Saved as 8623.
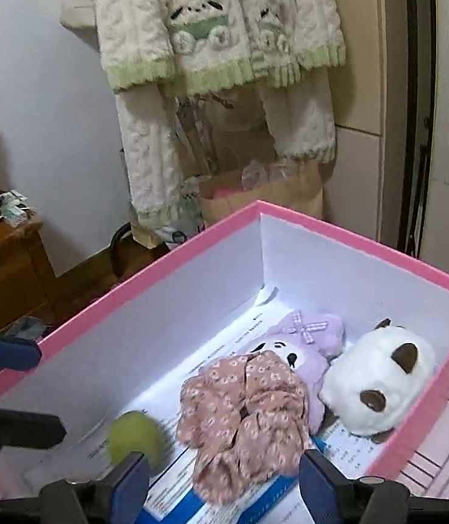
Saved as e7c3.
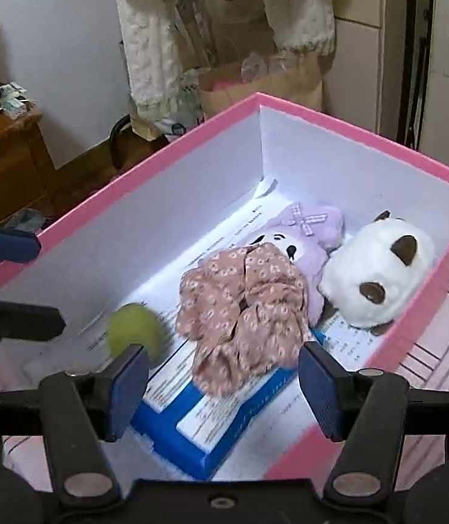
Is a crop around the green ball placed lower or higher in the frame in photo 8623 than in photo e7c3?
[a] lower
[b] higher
[a]
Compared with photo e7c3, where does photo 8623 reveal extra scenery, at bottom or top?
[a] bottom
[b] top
[b]
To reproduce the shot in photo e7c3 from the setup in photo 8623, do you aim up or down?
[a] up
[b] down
[b]
